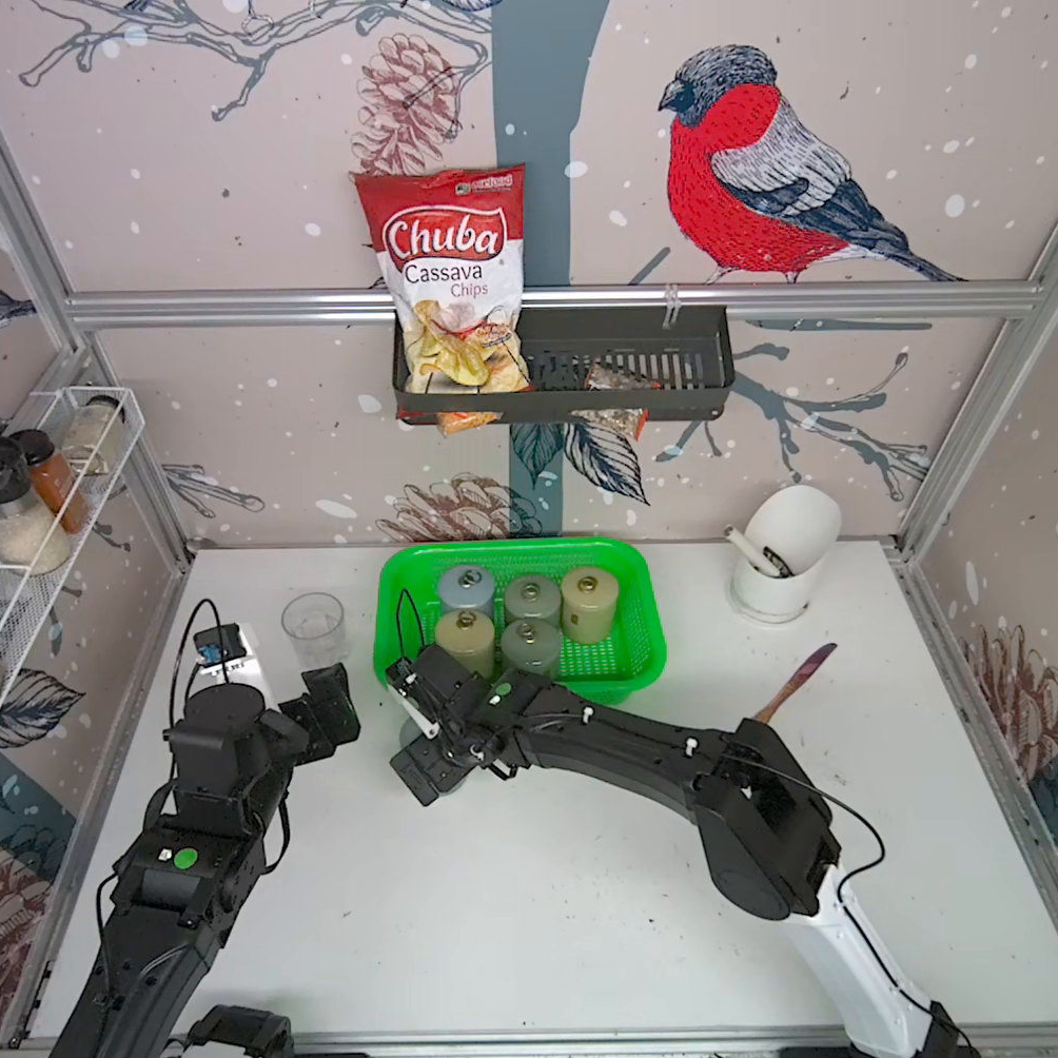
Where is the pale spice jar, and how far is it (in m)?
(89, 426), 0.875 m
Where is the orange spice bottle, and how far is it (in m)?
(51, 476), 0.763 m
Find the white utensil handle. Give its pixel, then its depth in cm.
(759, 560), 106.1 cm
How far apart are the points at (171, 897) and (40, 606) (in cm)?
38.3
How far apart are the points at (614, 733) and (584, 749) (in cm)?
2.8
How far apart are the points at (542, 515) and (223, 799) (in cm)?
79.6
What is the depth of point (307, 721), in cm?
67.0
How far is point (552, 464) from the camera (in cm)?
118.0
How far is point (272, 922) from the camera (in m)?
0.850
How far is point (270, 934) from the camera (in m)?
0.849
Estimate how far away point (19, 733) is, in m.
0.888
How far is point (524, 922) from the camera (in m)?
0.860
